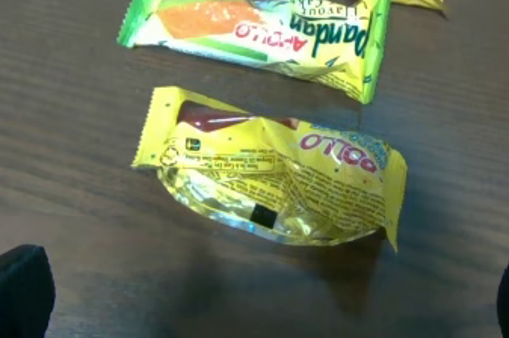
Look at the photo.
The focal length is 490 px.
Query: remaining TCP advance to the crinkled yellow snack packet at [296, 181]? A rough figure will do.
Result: Approx. 8 centimetres.
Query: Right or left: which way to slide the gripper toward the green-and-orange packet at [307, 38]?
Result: Right.
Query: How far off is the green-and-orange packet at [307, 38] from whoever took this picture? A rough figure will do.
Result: Approx. 22 centimetres.
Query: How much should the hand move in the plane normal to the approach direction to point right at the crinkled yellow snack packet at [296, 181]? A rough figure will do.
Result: Move 1 centimetre right and 4 centimetres down.
